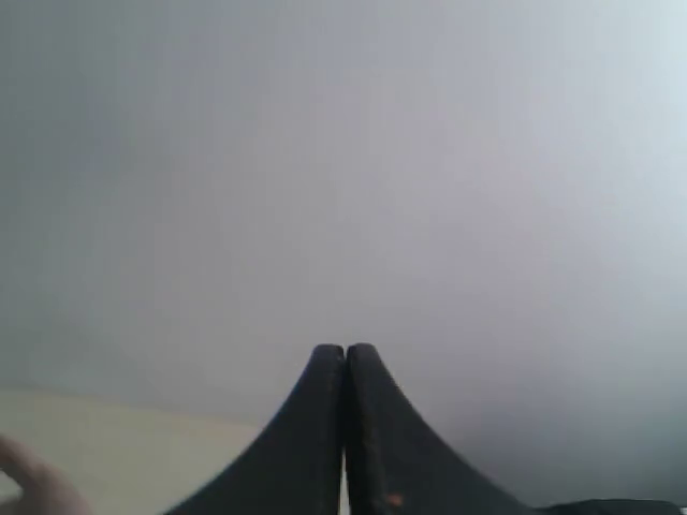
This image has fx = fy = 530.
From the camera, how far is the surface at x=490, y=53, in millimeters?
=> Approximately 574 mm
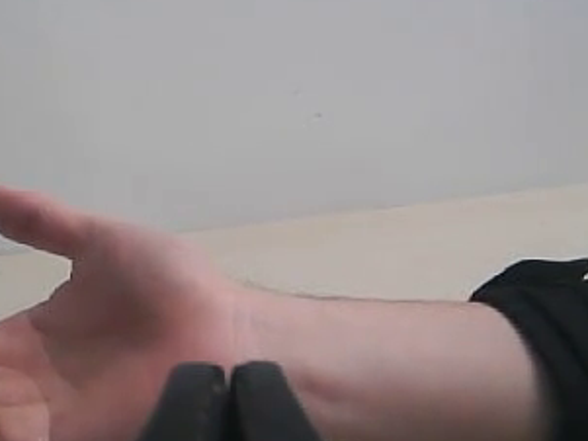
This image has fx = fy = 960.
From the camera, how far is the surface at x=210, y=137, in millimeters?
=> Approximately 692 mm
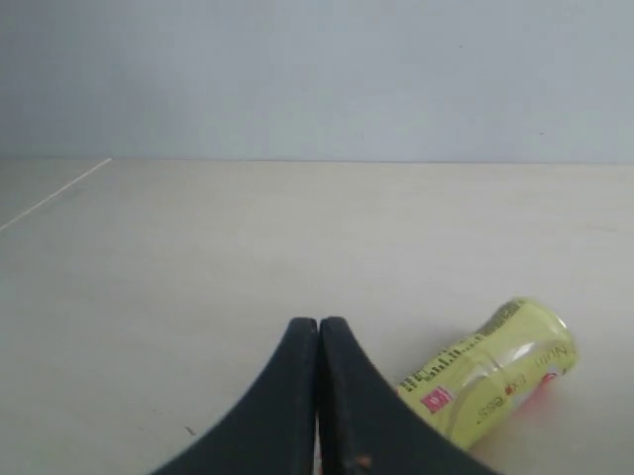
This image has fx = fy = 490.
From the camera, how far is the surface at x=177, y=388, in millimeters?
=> Approximately 463 mm
